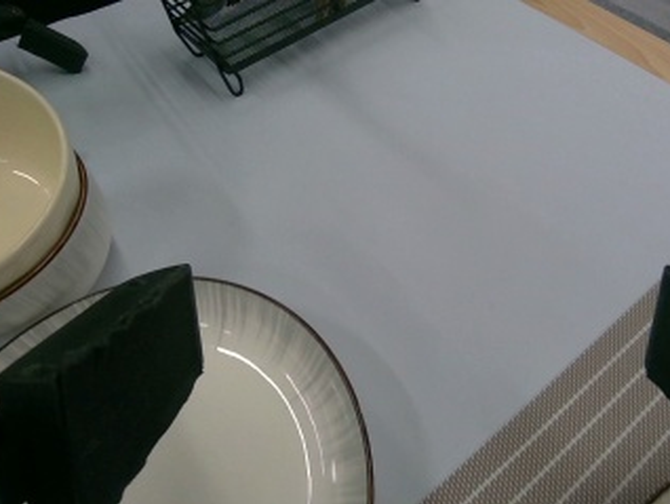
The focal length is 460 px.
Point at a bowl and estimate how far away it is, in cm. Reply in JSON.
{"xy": [20, 207], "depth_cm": 23.2}
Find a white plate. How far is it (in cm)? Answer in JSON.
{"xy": [264, 441], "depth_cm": 20.1}
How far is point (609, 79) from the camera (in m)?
0.349
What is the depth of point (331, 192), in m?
0.293
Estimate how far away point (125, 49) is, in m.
0.373
